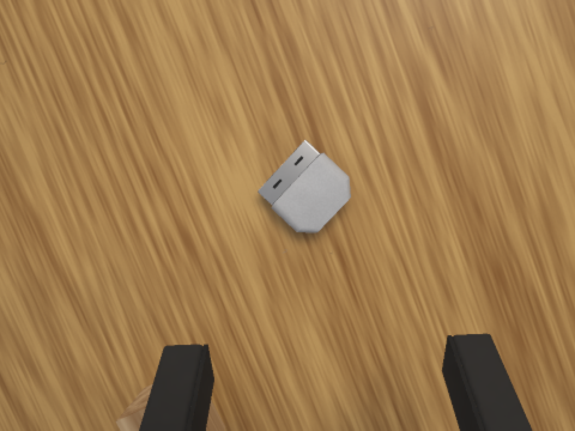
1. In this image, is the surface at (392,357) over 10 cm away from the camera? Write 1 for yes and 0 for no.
1
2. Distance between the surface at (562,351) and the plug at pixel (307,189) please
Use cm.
About 12.8 cm.
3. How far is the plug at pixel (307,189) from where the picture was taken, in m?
About 0.204 m.
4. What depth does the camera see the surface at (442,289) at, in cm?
About 21.3 cm.
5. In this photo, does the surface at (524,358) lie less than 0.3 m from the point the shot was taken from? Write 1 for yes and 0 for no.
1
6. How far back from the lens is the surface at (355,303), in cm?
About 21.7 cm.
